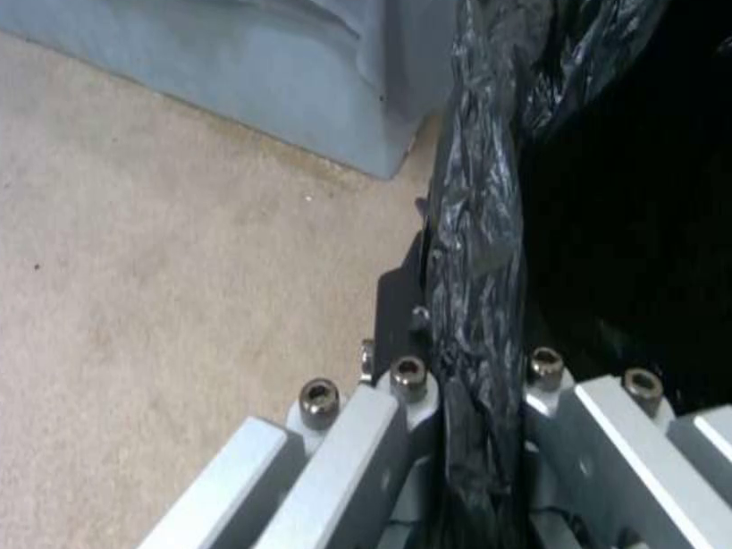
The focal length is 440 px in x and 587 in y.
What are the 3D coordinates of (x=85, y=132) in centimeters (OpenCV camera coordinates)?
(-46.2, -17.5, 74.1)

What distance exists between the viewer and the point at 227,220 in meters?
0.609

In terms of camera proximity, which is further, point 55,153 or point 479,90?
point 55,153

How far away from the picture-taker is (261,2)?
48.4cm

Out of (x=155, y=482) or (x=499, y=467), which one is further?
(x=155, y=482)

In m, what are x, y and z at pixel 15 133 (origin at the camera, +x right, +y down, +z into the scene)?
(-0.592, -0.179, 0.765)

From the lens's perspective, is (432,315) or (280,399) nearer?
(432,315)

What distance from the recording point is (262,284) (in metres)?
0.552

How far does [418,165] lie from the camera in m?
0.604

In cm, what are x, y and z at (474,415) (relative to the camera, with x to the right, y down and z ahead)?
(2.6, 2.5, 10.4)

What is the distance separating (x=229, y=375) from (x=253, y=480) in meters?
0.449

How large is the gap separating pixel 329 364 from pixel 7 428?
1.207 ft

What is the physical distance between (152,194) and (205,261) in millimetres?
145

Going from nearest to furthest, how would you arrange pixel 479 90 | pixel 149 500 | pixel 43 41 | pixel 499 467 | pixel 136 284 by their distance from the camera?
pixel 499 467 → pixel 479 90 → pixel 149 500 → pixel 136 284 → pixel 43 41

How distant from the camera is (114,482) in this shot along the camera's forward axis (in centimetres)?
46.6

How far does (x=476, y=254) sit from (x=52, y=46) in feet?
3.365

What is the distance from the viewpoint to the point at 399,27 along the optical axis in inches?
16.23

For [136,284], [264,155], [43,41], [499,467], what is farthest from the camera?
[43,41]

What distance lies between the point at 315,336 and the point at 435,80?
0.821 ft

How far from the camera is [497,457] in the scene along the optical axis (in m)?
0.100

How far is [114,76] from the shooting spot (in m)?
0.801

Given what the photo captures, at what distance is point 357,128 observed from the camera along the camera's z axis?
551 millimetres

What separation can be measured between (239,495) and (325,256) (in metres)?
0.486
